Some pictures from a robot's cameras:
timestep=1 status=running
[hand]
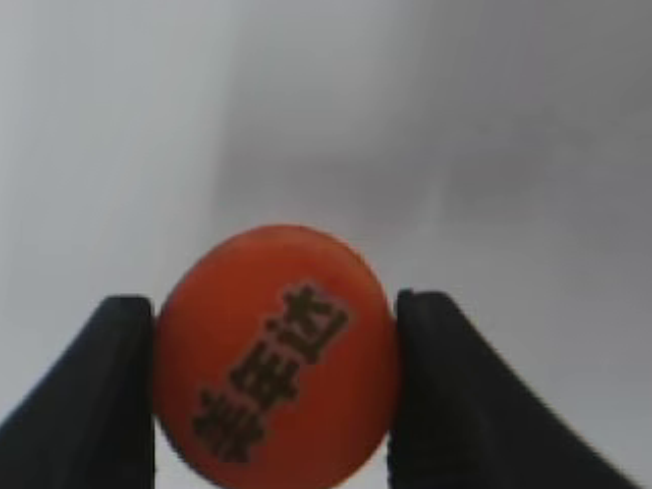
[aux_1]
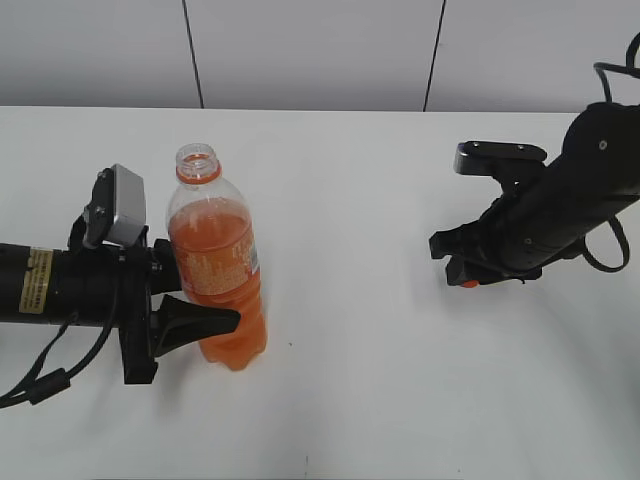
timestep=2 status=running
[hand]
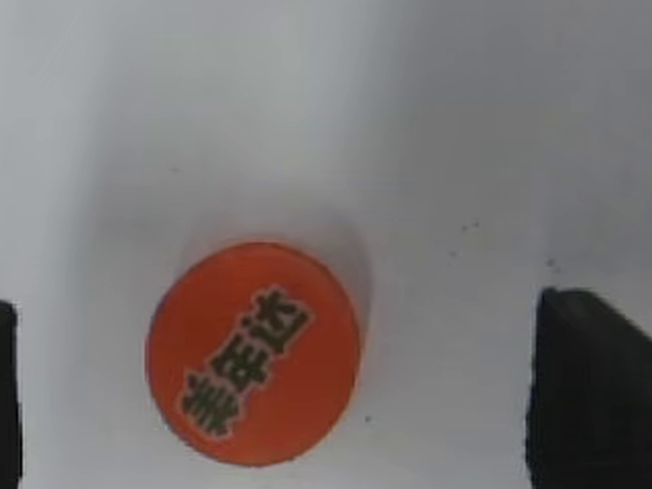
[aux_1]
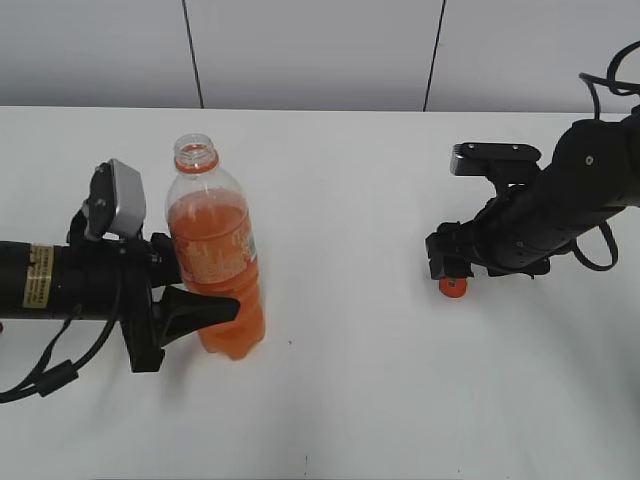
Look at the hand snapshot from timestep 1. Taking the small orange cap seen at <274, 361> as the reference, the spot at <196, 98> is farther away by 0.043 m.
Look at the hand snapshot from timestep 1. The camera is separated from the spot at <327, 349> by 0.113 m.
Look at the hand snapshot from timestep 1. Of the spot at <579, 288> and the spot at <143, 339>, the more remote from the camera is the spot at <579, 288>.
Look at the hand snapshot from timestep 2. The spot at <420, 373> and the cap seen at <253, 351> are 0.025 m apart.
